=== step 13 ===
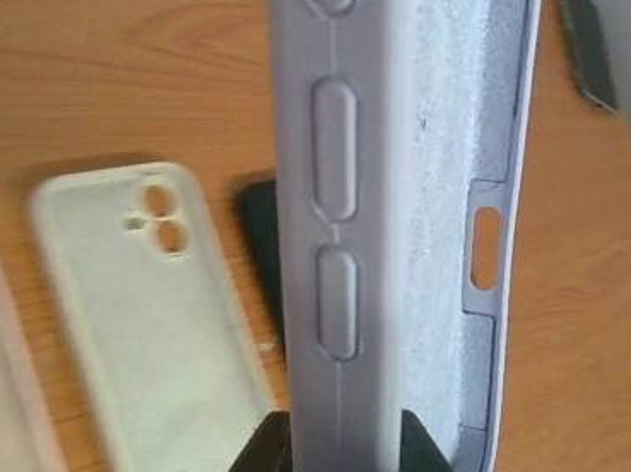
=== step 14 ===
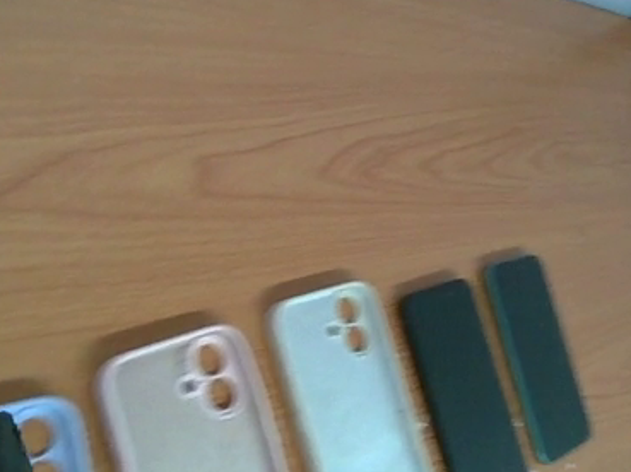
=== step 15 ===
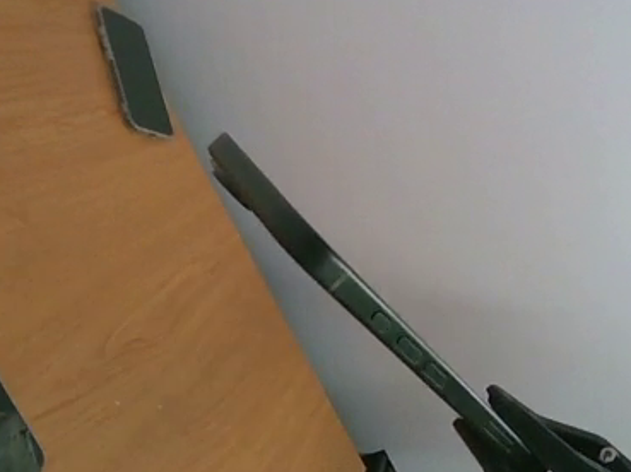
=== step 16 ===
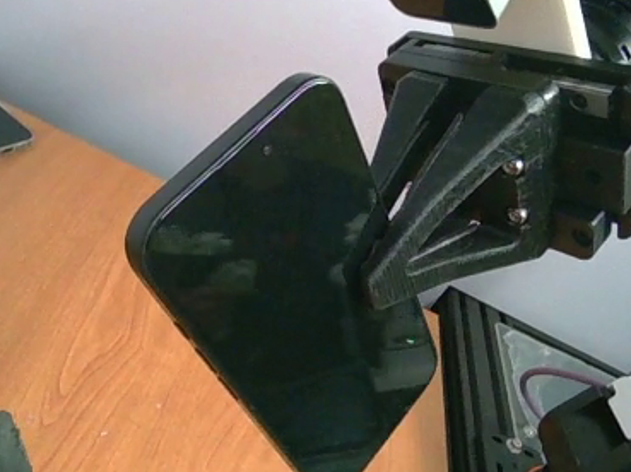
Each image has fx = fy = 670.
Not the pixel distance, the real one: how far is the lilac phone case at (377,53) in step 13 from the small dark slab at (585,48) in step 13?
Around 0.720 m, point to point.
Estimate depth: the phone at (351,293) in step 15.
The depth is 0.150 m.
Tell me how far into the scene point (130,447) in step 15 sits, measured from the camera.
0.510 m or so.
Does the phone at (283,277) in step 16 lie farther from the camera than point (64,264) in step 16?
nope
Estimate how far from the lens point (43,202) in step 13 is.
Its depth is about 0.275 m.
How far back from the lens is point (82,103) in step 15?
It's about 0.625 m away.
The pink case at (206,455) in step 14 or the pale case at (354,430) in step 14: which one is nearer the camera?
The pink case, I think.
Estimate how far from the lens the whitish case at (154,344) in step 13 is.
It's 0.289 m away.
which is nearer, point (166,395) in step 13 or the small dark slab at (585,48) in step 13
That would be point (166,395) in step 13.
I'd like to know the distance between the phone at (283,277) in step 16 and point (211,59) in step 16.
About 0.550 m, straight-line.
